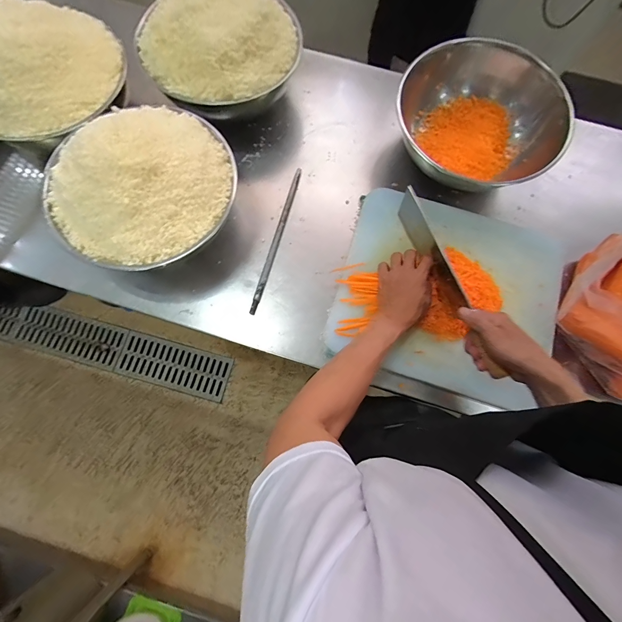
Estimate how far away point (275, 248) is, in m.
0.622
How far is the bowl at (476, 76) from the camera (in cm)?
61.2
